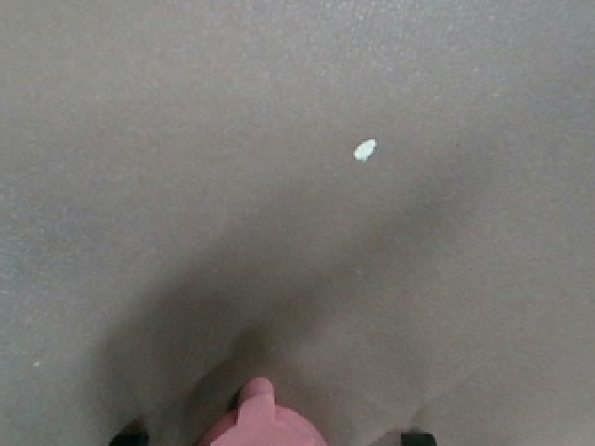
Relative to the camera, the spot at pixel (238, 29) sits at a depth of 136 mm.
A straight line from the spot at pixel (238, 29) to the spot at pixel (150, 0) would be 18 mm long.
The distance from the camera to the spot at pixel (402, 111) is 141 mm.
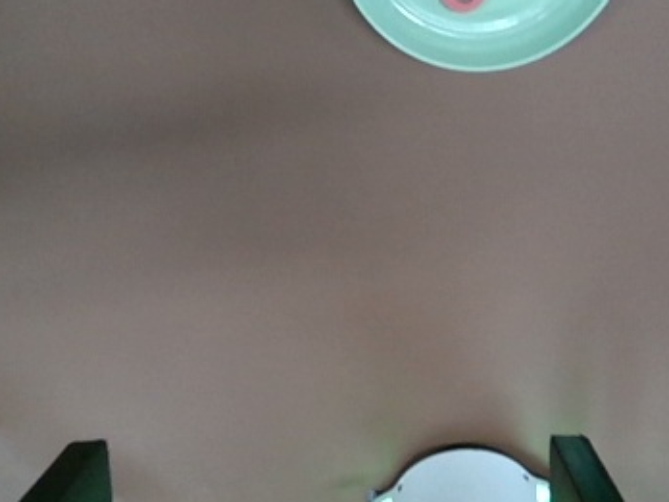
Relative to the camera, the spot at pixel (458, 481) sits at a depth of 718 mm.
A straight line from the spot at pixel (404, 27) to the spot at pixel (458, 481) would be 433 mm long.
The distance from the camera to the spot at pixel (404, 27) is 509 mm.
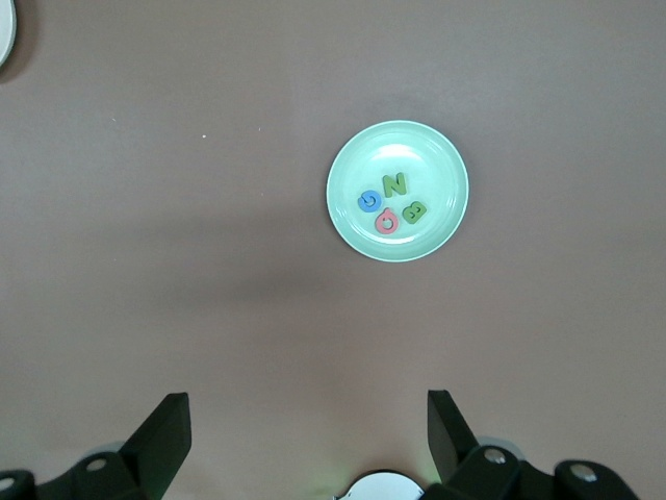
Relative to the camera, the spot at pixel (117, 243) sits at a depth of 629 mm.
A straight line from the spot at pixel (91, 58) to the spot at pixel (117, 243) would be 267 mm long.
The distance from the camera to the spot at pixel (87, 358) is 680 mm.
